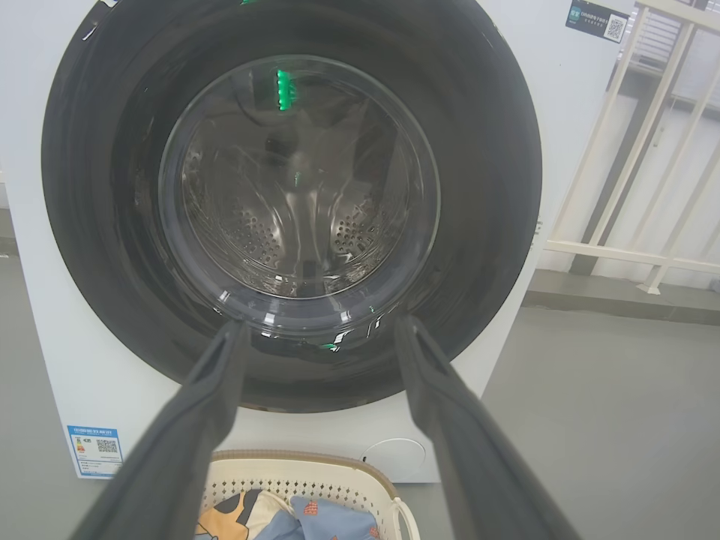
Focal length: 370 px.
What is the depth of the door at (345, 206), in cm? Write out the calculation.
Physical size: about 45.1 cm
Edge pixels: (47, 206), (538, 206)
Apparent size = 538 - 47 = 491 px
Distance from the camera = focal length * physical size / apparent size = 370 * 45.1 / 491 = 34.0 cm
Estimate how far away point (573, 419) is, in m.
0.79
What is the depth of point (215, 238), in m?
0.42
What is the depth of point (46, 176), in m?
0.32
